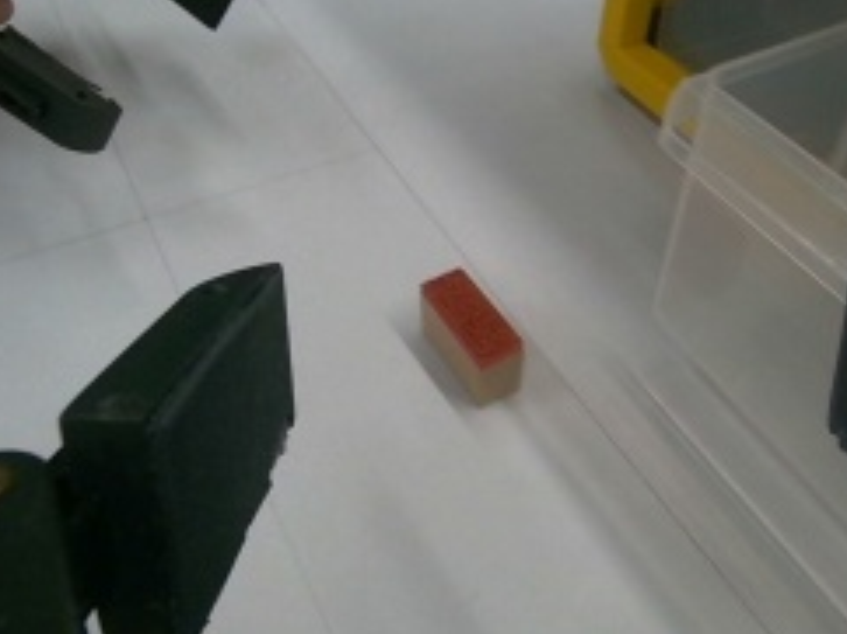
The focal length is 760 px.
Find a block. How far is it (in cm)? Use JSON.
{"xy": [470, 334], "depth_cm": 21.9}
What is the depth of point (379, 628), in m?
0.185
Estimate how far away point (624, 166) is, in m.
0.314
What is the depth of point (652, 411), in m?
0.231
